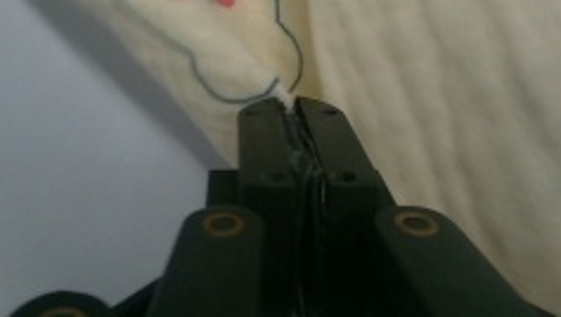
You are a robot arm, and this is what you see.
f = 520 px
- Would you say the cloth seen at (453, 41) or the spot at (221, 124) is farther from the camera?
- The cloth seen at (453, 41)
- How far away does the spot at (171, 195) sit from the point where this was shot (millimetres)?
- 133 mm
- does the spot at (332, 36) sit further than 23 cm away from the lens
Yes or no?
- No
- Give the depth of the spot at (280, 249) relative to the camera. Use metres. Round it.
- 0.08 m
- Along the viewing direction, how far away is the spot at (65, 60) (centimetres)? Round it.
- 14 cm
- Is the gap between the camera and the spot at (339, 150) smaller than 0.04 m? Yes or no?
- No
